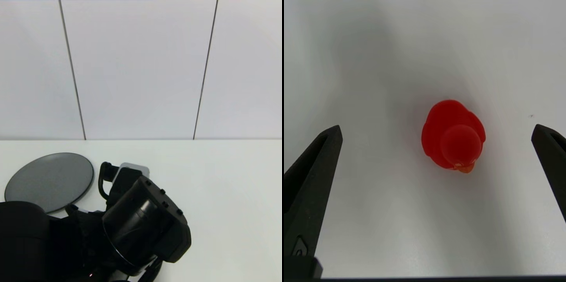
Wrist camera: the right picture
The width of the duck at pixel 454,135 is 45 mm.
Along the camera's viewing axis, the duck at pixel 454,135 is 169 mm out.
